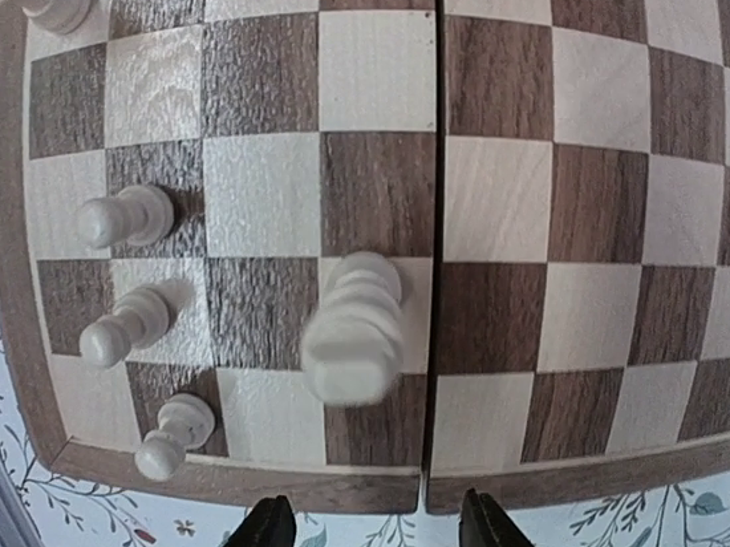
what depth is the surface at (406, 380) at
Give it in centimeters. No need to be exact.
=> 12 cm.
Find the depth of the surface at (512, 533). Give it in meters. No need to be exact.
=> 0.07 m.
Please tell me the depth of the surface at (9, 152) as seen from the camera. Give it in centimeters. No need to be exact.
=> 11 cm.
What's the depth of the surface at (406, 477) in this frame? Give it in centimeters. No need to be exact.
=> 12 cm.
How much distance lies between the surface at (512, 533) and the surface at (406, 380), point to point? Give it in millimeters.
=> 52 mm.
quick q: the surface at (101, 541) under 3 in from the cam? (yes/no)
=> No.
